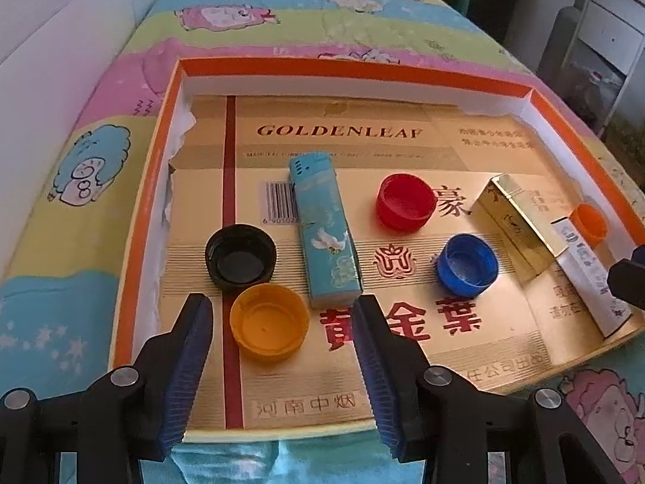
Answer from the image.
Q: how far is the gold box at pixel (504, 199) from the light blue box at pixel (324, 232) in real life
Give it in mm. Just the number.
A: 109
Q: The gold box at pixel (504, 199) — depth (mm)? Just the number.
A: 187
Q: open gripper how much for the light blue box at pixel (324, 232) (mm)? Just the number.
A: 22
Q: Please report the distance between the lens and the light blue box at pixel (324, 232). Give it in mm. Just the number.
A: 167
